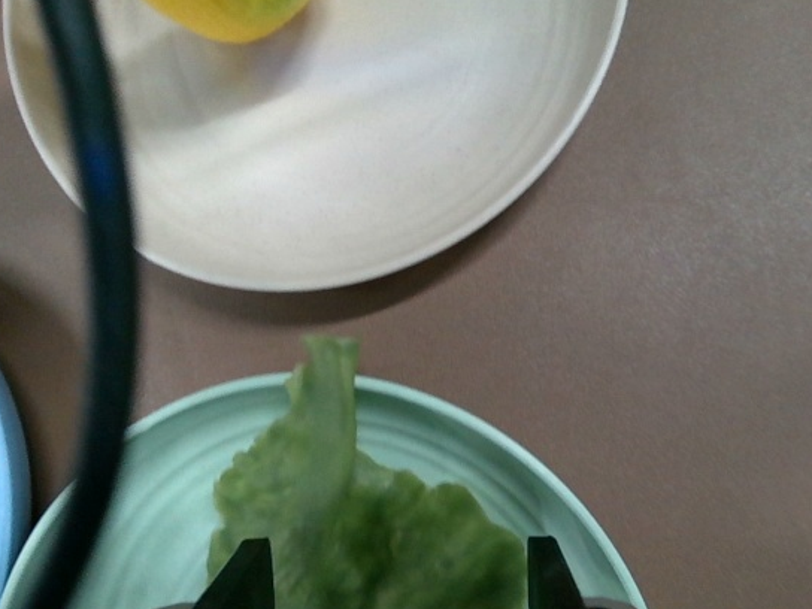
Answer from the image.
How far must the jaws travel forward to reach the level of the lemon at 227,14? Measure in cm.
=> 1.2 cm
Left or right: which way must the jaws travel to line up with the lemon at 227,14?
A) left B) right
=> A
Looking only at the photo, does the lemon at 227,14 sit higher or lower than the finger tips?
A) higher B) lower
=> A
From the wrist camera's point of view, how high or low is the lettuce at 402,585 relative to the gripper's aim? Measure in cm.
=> down 0.5 cm
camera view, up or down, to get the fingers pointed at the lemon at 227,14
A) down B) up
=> B
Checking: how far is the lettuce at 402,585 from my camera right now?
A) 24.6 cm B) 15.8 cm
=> B
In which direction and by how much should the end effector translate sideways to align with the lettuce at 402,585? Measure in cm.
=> right 0.1 cm
